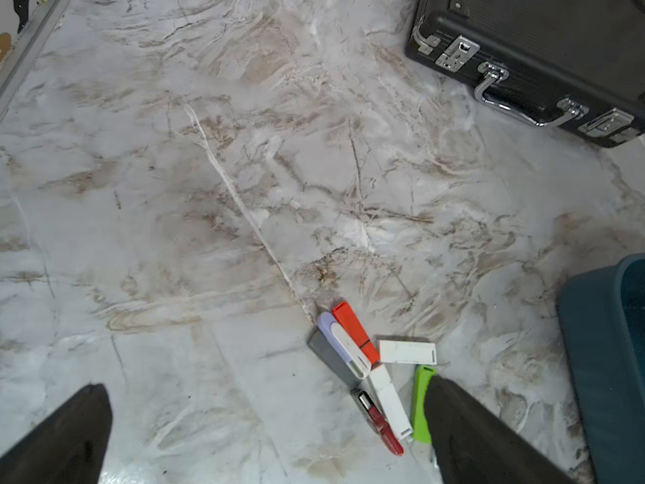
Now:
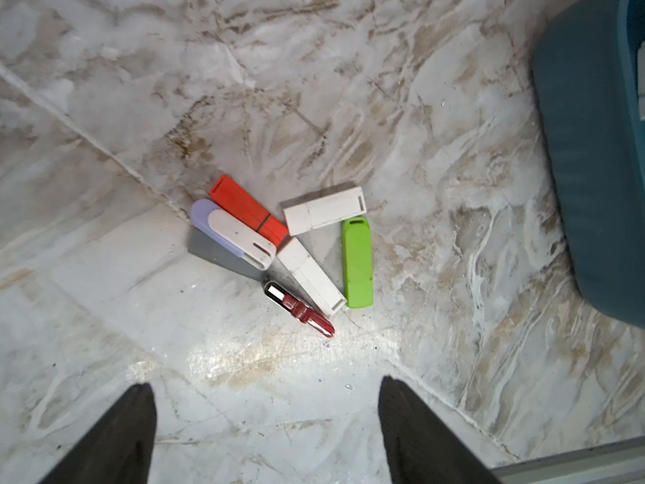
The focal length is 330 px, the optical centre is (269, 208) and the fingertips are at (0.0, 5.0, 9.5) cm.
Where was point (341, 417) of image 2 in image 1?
out of view
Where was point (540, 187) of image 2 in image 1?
[565, 395]
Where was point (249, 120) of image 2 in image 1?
[366, 271]
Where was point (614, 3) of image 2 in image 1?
[611, 282]
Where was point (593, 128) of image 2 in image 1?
[605, 359]
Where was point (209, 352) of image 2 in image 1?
[299, 434]
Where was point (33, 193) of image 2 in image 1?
[223, 268]
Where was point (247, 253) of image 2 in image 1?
[354, 361]
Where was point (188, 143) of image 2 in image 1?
[325, 272]
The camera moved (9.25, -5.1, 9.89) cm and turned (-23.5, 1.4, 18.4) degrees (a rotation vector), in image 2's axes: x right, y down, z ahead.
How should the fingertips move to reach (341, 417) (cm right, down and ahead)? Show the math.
Same point in image 1: out of view, so can't triangulate
Estimated depth ≈ 23.6 cm
Right of the camera ≈ 5.2 cm
Down from the camera ≈ 14.0 cm
Offset = (right, down, depth) − fingertips = (5.2, 14.0, 23.6) − (0.0, 5.0, 9.5) = (5.2, 9.0, 14.1) cm
Would closing now pinch that exact spot? no
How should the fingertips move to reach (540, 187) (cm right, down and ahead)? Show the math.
Same point in image 1: (565, 395)
Lens distortion: small, but non-square pixels can throw off triangulation
Estimated depth ≈ 25.3 cm
Right of the camera = (x − centre x) × depth / focal length = (540 − 269) × 25.3 / 330 = 20.8 cm
Down from the camera = (y − centre y) × depth / focal length = (187 − 208) × 25.3 / 330 = -1.6 cm
Offset = (right, down, depth) − fingertips = (20.8, -1.6, 25.3) − (0.0, 5.0, 9.5) = (20.8, -6.6, 15.8) cm
Would closing now pinch that exact spot? no
